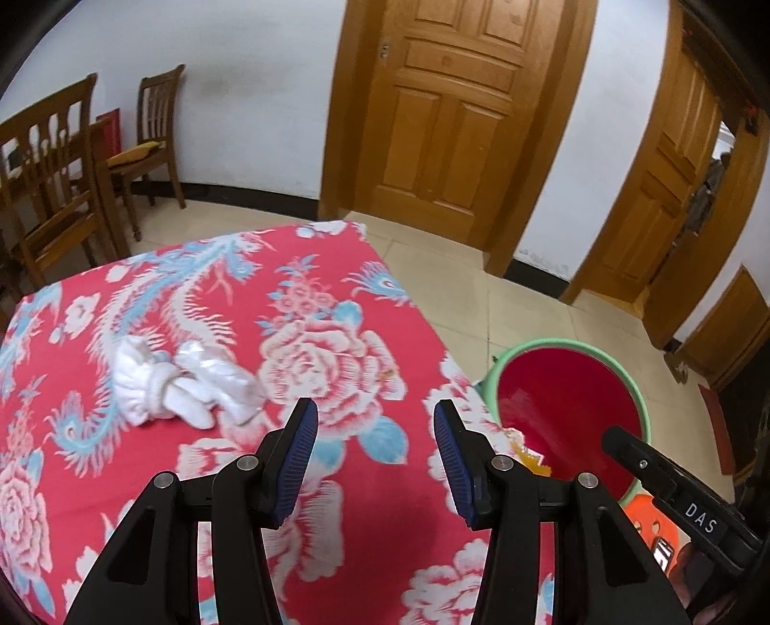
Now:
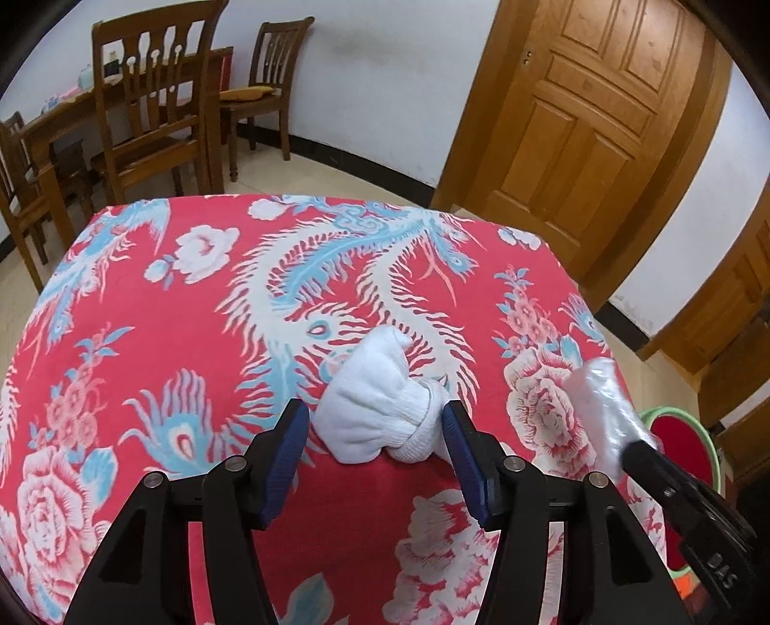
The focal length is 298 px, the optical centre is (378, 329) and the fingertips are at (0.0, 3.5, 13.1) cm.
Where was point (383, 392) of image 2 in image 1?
[126, 376]
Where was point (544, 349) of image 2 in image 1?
[311, 319]
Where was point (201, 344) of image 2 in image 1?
[78, 374]
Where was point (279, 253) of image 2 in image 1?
[120, 303]
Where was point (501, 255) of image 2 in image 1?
[291, 250]
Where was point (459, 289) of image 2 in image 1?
[238, 292]
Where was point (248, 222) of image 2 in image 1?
[105, 286]
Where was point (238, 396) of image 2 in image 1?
[94, 398]
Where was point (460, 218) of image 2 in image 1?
[260, 231]
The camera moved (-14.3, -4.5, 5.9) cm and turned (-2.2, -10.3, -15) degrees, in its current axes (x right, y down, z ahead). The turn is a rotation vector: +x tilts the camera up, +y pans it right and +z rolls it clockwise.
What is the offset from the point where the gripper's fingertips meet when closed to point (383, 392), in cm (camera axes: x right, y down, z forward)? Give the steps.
Match in image 1: (126, 376)
Lens distortion: too large to triangulate
Depth by eye ≈ 12.5 cm
Right of the camera = (x - centre x) · depth / focal length = (383 - 378) · 12.5 / 298 = 0.2 cm
Down from the camera = (y - centre y) · depth / focal length = (392 - 329) · 12.5 / 298 = 2.6 cm
From the fingertips = (right, down, depth) - fingertips = (0.2, 2.6, 12.5) - (0.0, 3.5, 13.1) = (0.2, -0.9, -0.6) cm
Would the fingertips close on that exact spot? yes
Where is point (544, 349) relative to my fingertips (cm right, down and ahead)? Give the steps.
Match in image 1: (311, 319)
Lens distortion: too large to triangulate
Depth by eye ≈ 21.7 cm
Right of the camera ≈ 13.6 cm
Down from the camera ≈ 1.7 cm
From the fingertips = (right, down, depth) - fingertips = (13.6, 1.7, 21.7) - (0.0, 3.5, 13.1) = (13.6, -1.8, 8.6) cm
Would the fingertips close on that exact spot? no
